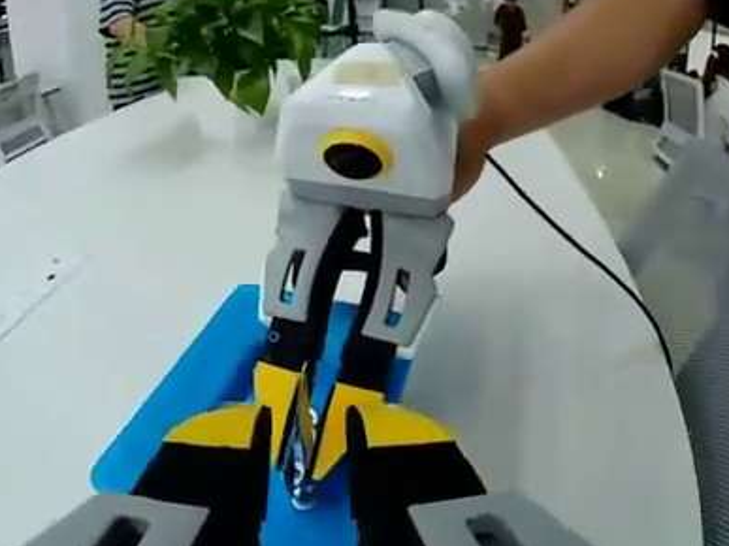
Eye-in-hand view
Question: Point (223, 311) vs point (289, 290), which is nearer the lens? Use a full sentence.
Answer: Comparing point (223, 311) with point (289, 290), the nearer to the camera is point (289, 290).

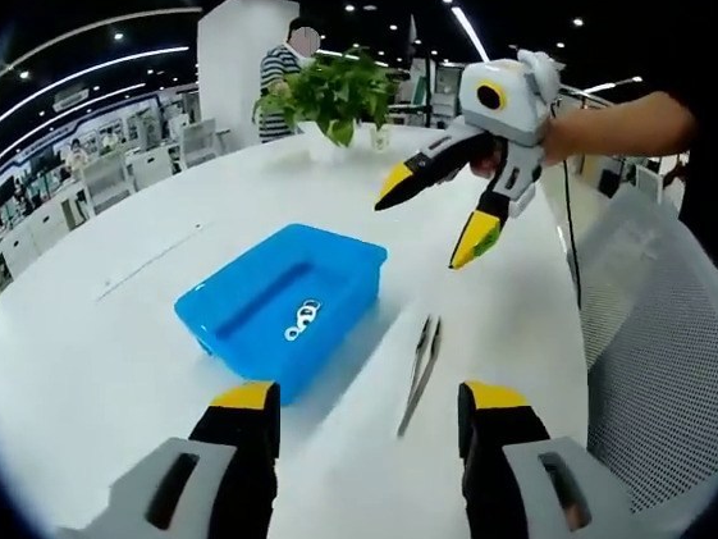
Question: Point (490, 154) vs point (209, 190), which is nearer the lens? Use a full sentence.
Answer: Comparing point (490, 154) with point (209, 190), the nearer to the camera is point (490, 154).

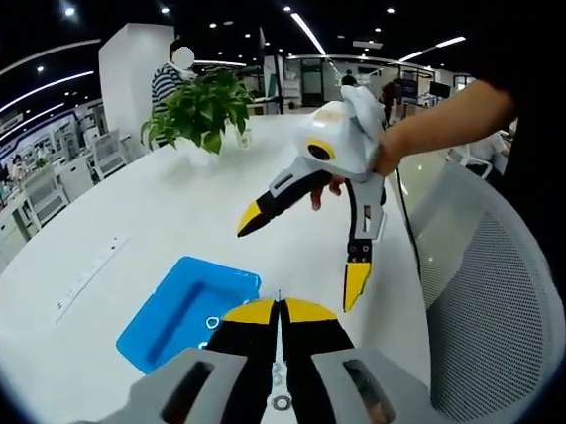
Question: Point (228, 59) vs point (358, 147), which is nearer the lens? Use a full sentence.
Answer: Comparing point (228, 59) with point (358, 147), the nearer to the camera is point (358, 147).

